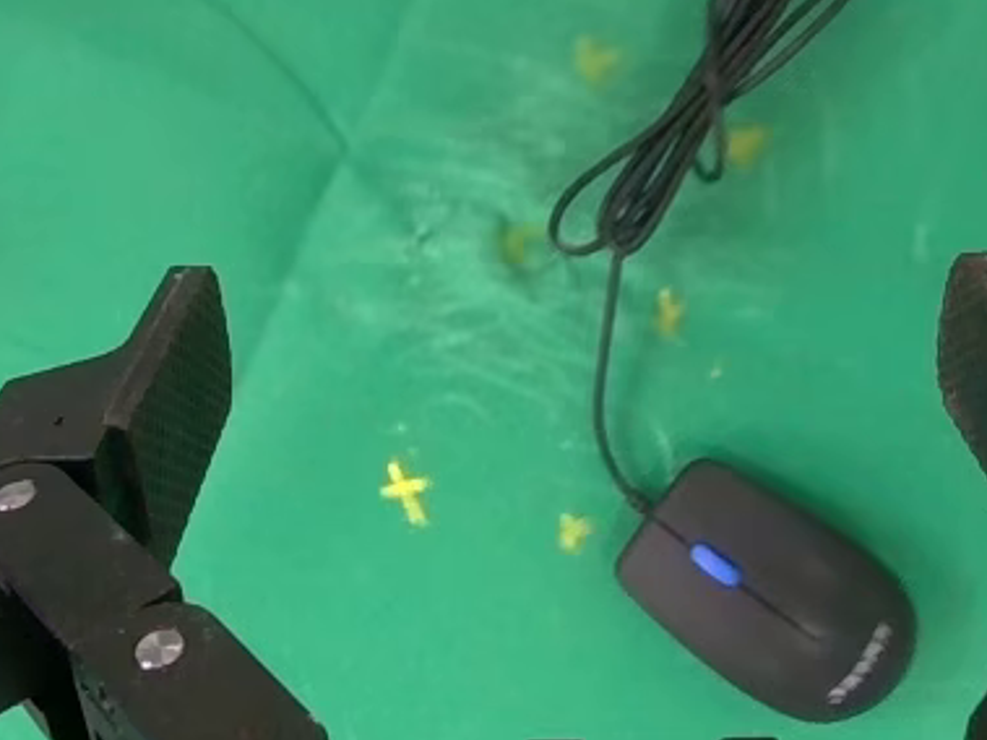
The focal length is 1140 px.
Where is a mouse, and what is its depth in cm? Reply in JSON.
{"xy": [751, 579], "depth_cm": 35.1}
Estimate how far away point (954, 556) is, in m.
0.391
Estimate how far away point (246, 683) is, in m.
0.078
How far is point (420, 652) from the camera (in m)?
0.359
